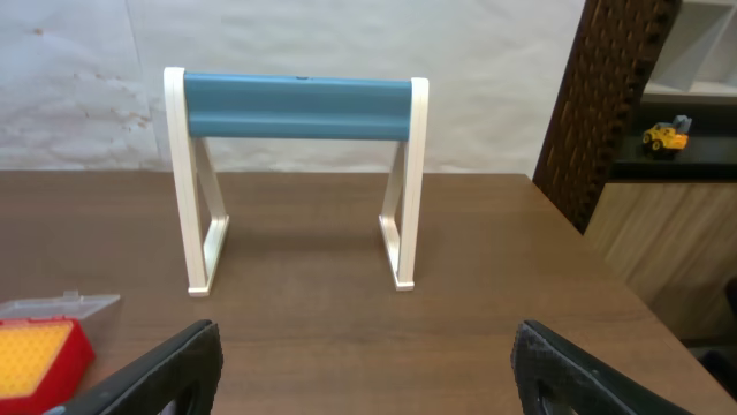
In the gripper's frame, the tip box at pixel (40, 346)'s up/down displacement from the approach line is 221 mm down.
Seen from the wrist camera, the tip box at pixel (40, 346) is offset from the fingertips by 326 mm to the left.
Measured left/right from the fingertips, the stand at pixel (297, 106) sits 88 mm to the left.
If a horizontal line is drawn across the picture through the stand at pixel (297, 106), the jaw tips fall below it.
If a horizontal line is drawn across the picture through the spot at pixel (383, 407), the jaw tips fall above it.
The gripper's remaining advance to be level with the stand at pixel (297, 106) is 373 mm.
